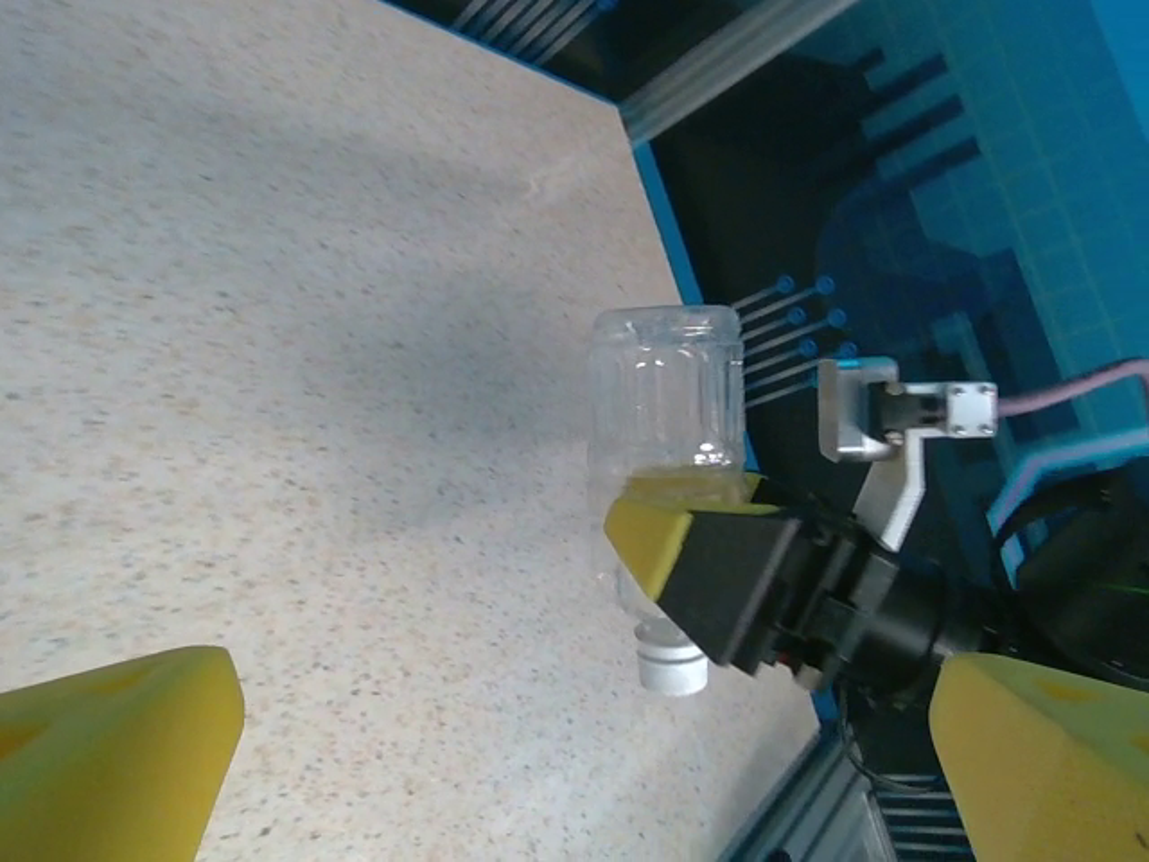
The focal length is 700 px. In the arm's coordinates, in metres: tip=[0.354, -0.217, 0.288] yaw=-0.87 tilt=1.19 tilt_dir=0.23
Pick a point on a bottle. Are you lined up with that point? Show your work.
Bottle: pixel (668, 417)
Where the gripper would land, going straight down: (30, 759)
Gap right in the image ≈ 0.131 m
Gap up in the image ≈ 0.125 m
Image right, in the arm's axes = (cos(yaw), sin(yaw)) = (cos(-0.87), sin(-0.87)) = (0.645, -0.764)
Image up, in the arm's axes = (-sin(yaw), cos(yaw)) = (0.764, 0.645)
Move = gap right × image right + gap up × image up = 0.131 × (0.645, -0.764) + 0.125 × (0.764, 0.645) = (0.180, -0.019) m
New position = tip + move = (0.354, -0.217) + (0.180, -0.019) = (0.534, -0.236) m
Distance to move = √(0.180² + (-0.019)²) = 0.181 m
Lined up (within 0.02 m)? 0.181 ≥ 0.02, so no
